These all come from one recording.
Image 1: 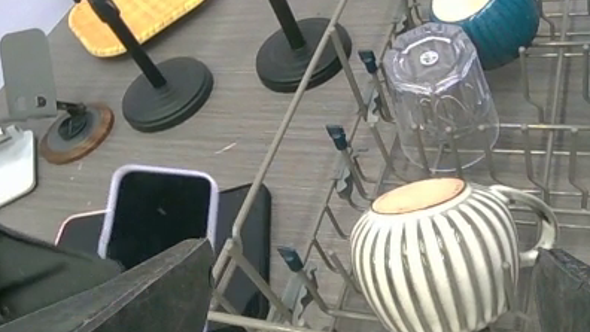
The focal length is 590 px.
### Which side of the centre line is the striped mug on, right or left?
right

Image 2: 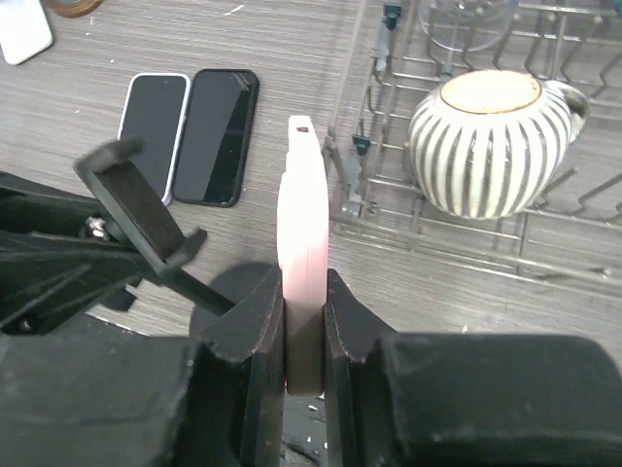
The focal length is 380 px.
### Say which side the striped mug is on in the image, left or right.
right

